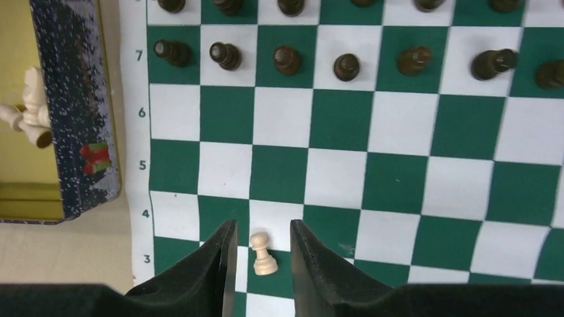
(1) How far must the fingertips go to be at the board at [426, 166]?
[a] 4.8 centimetres [b] 11.9 centimetres [c] 7.6 centimetres
Solution: [b]
(2) How far is the pale pawn at [266, 267] from me, looking through this camera?
[a] 22.9 centimetres [b] 10.6 centimetres [c] 49.7 centimetres
Solution: [a]
